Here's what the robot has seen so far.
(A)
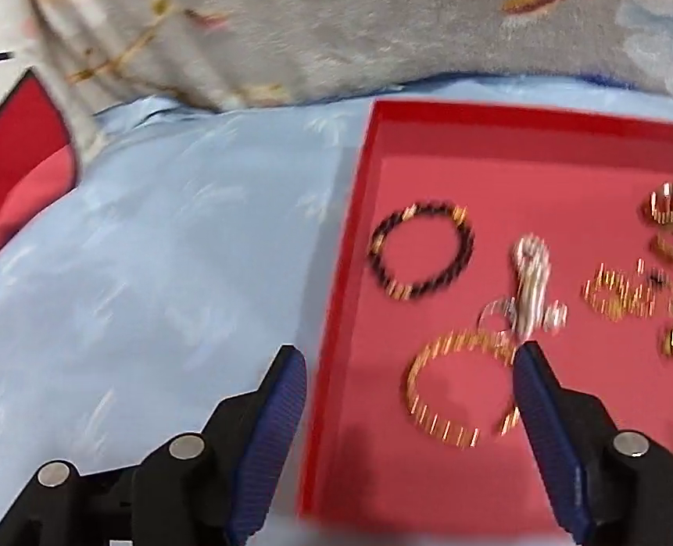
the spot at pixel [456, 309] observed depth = 0.252 m
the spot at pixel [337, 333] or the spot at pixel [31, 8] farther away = the spot at pixel [31, 8]
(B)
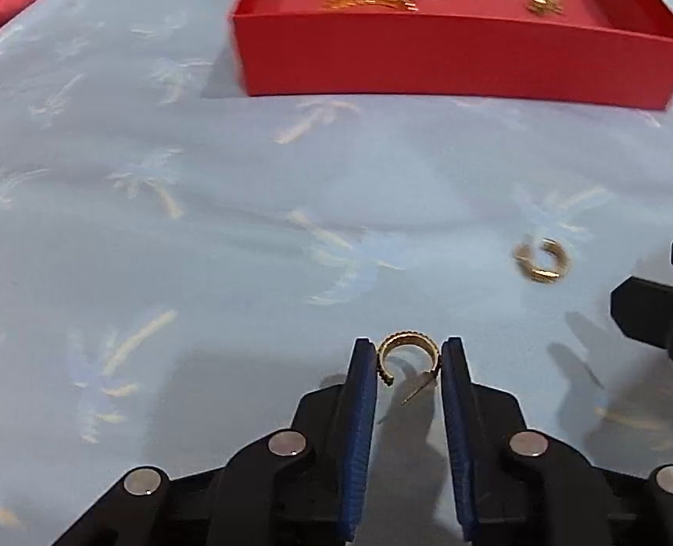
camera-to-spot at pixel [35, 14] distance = 0.327 m
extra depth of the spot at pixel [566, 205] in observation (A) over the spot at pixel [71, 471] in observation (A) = 0.204 m
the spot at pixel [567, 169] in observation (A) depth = 0.295 m
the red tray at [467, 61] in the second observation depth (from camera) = 0.208 m
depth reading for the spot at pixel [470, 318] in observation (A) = 0.248 m
